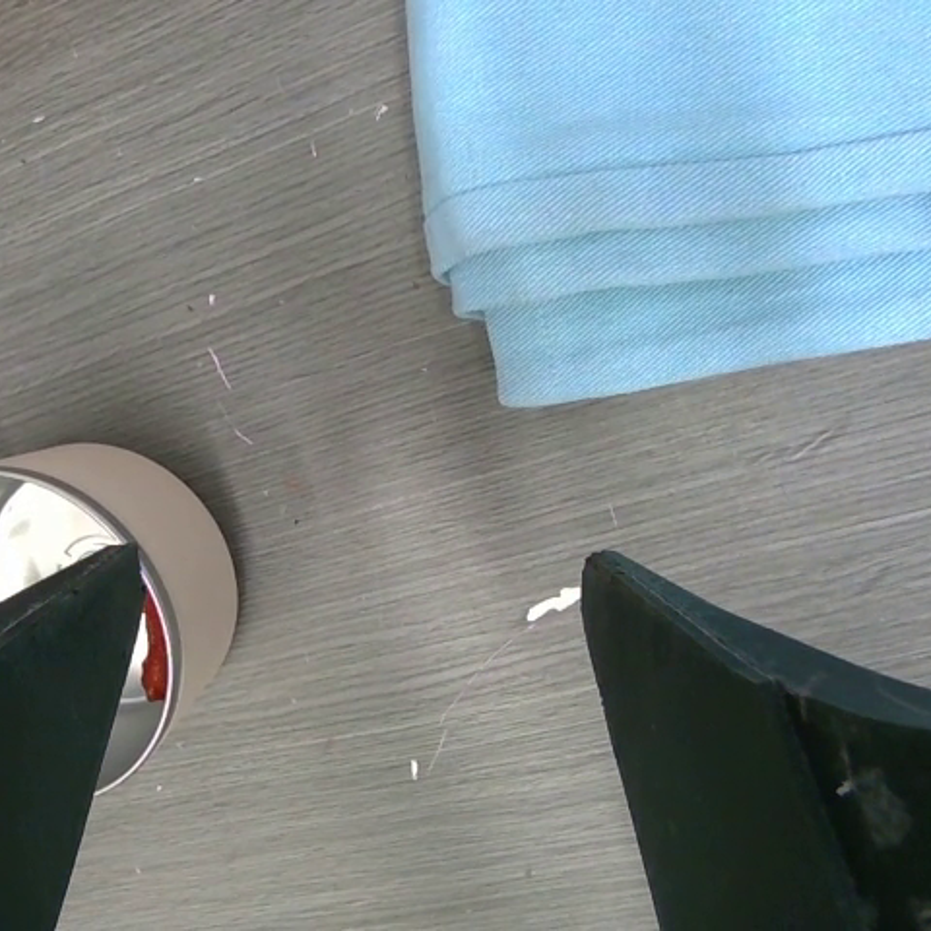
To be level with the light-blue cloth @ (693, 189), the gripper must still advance 4 inches.
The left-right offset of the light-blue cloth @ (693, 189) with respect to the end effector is 3 inches to the right.
